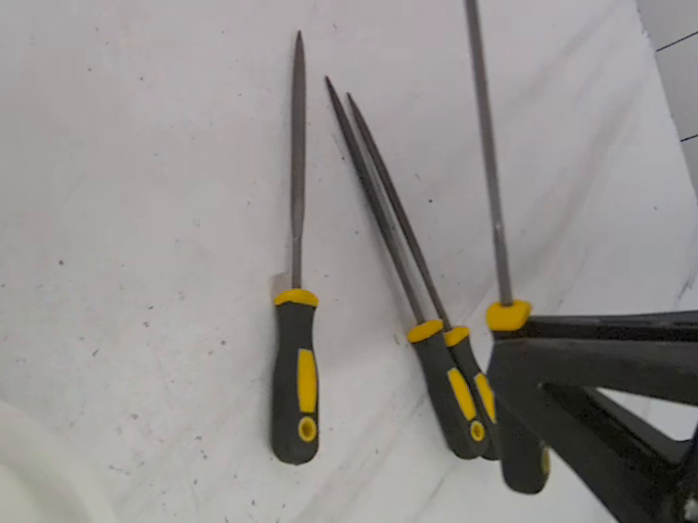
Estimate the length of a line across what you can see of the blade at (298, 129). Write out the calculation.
True span ≈ 11.5 cm
Opposite edges: (298, 31), (298, 287)
Apparent span = 287 − 31 = 256 px
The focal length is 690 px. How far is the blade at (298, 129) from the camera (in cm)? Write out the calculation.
Depth = focal length × true span ÷ apparent span = 690 × 11.5 ÷ 256 = 31.0 cm
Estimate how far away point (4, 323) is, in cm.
21.4
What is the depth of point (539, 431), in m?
0.19
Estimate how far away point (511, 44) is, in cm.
44.8
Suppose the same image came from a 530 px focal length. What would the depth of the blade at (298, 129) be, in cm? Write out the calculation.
Depth = focal length × true span ÷ apparent span = 530 × 11.5 ÷ 256 = 23.8 cm
